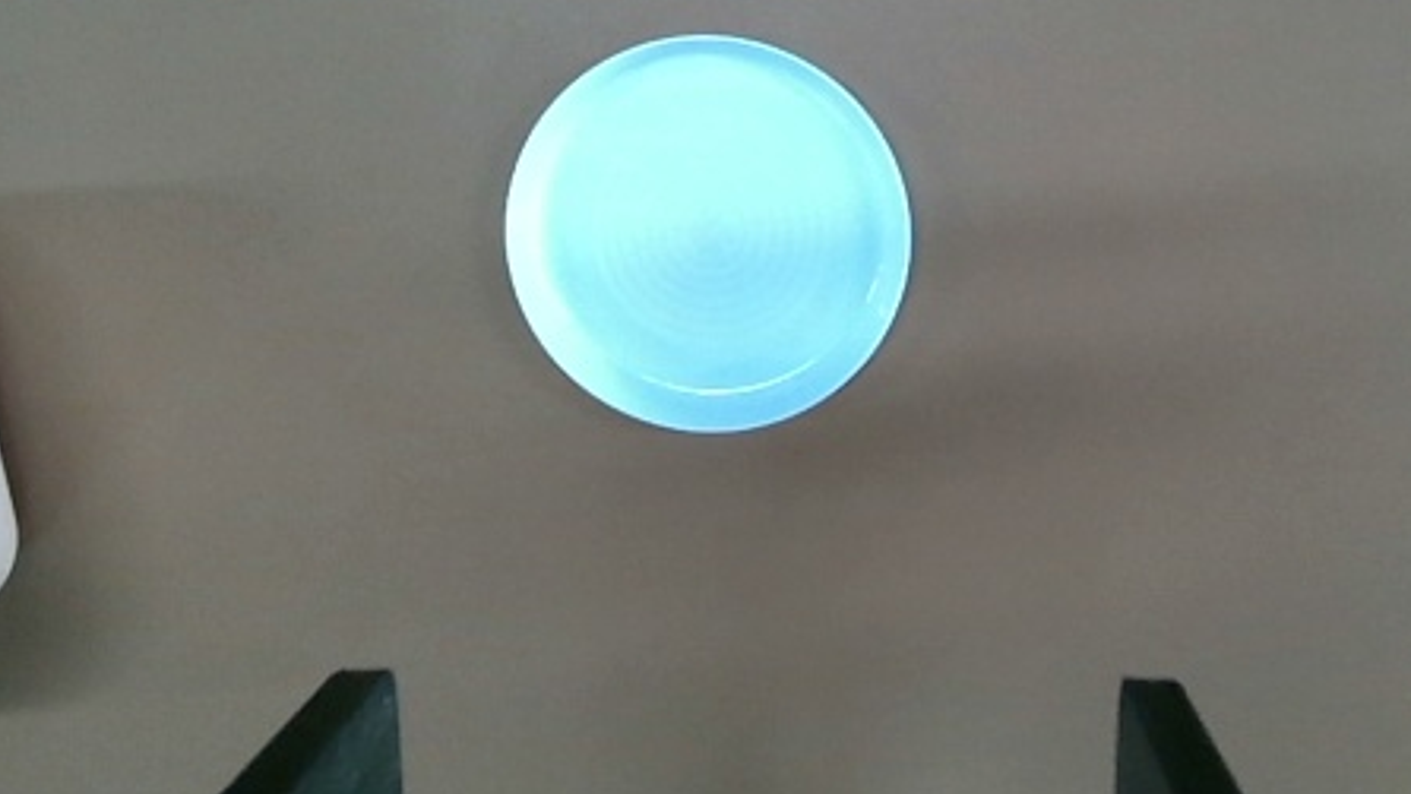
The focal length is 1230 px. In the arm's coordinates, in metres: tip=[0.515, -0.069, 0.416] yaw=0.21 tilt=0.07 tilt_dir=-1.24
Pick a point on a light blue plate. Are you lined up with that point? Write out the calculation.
Light blue plate: at (707, 200)
Spot straight below the gripper: (813, 228)
Offset right in the image ≈ -0.049 m
Offset up in the image ≈ 0.015 m
Image right, in the arm's axes = (cos(yaw), sin(yaw)) = (cos(0.21), sin(0.21)) = (0.978, 0.208)
Image up, in the arm's axes = (-sin(yaw), cos(yaw)) = (-0.208, 0.978)
Move = offset right · image right + offset up · image up = -0.049 · (0.978, 0.208) + 0.015 · (-0.208, 0.978) = (-0.051, 0.004) m
New position = tip + move = (0.515, -0.069) + (-0.051, 0.004) = (0.464, -0.065) m
Distance to move = √((-0.051)² + 0.004²) = 0.051 m
Lined up (within 0.02 m)? 0.051 ≥ 0.02, so no
